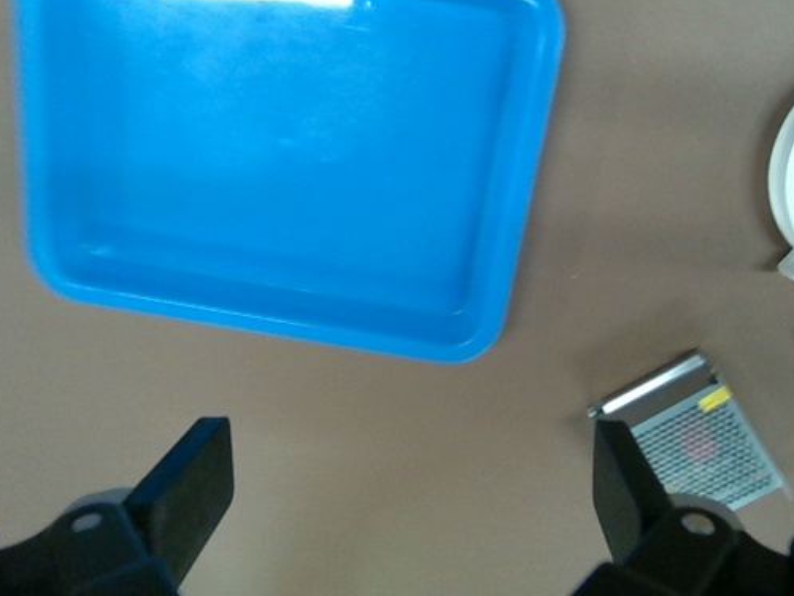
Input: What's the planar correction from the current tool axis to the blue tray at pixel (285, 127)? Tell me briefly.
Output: Shift 10.4 cm to the left and 10.3 cm up.
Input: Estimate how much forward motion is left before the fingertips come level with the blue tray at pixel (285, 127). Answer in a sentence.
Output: Measured along the approach axis, the fingertips are short of the blue tray by 26.6 cm.
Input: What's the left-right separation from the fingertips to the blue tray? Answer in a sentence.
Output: Taken left-right from the claw, the blue tray is located 10.4 cm to the left.
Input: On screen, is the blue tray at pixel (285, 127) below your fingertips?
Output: No.
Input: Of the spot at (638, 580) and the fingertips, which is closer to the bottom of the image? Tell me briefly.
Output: The spot at (638, 580) is nearer the bottom of the image than the fingertips.
